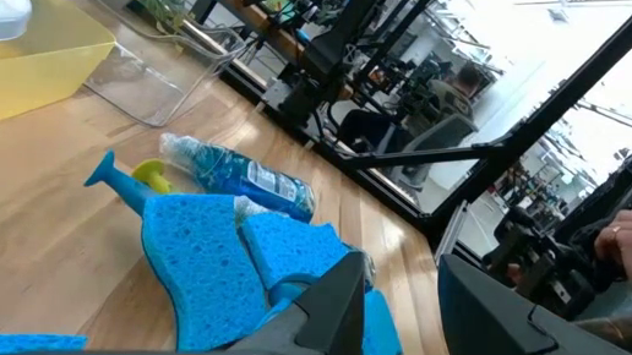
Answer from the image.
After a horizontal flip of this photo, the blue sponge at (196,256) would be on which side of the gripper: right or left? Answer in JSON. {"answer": "right"}
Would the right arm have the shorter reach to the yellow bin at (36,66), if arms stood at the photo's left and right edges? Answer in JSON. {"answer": "no"}
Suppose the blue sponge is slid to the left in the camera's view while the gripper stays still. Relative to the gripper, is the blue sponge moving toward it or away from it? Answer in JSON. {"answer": "away from it"}
